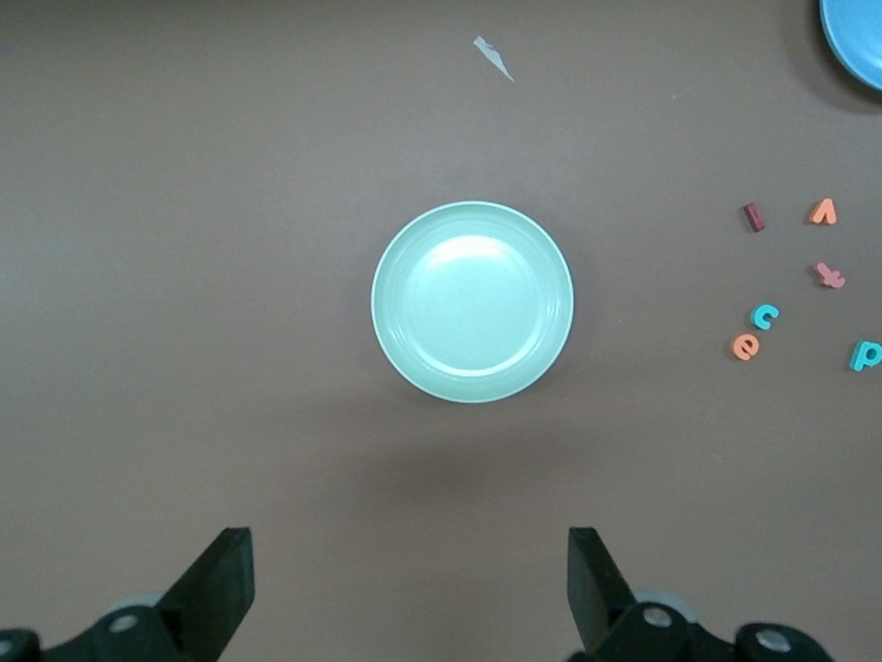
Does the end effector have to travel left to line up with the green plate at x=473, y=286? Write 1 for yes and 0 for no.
0
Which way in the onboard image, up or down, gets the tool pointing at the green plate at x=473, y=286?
up
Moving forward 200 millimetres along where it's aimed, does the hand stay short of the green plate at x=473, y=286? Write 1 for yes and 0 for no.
1
